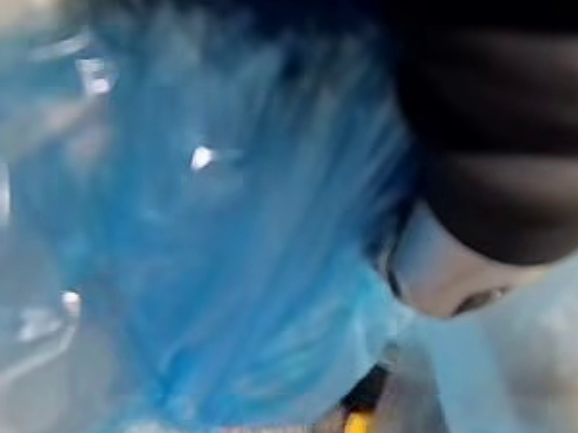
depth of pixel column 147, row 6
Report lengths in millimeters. Maybe 71 mm.
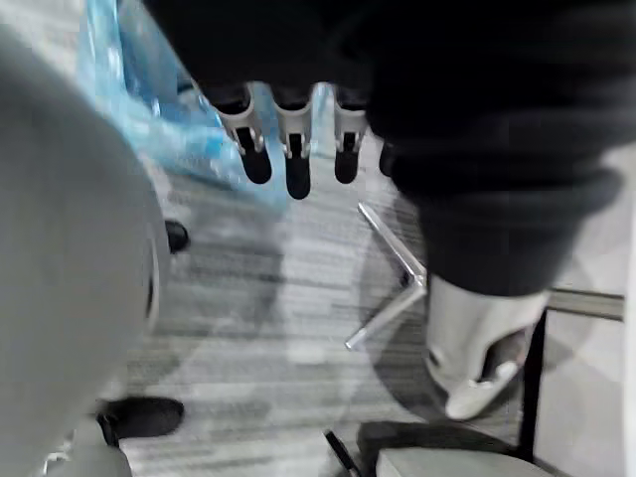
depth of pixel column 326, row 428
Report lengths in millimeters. Maybe 637 mm.
